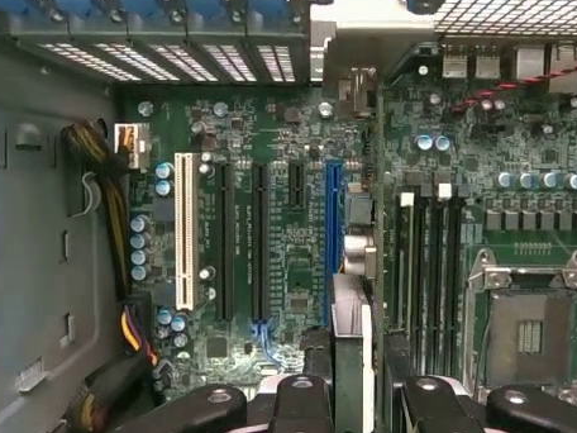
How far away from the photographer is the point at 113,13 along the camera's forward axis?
0.559 feet

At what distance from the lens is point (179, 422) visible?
0.094 m

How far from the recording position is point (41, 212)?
215 mm

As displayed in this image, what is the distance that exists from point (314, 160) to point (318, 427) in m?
0.205

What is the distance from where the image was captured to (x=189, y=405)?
10.0 cm

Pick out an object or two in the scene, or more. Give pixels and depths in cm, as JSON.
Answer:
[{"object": "gpu", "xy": [353, 327], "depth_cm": 13.8}]

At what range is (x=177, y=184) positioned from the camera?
27.4cm

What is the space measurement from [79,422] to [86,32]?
16.7 cm

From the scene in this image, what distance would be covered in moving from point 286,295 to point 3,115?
0.548ft

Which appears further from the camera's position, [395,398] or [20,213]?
[20,213]

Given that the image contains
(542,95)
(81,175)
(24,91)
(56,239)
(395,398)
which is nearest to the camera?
(395,398)

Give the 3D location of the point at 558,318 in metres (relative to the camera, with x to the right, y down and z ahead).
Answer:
(0.158, 0.060, 0.281)

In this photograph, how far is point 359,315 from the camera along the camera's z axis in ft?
0.455

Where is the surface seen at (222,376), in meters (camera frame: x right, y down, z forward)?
(-0.038, 0.093, 0.296)

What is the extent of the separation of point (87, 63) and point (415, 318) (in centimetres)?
21.3

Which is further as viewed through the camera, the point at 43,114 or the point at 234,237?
the point at 234,237

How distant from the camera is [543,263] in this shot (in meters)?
0.280

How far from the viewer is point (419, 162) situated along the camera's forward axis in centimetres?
27.9
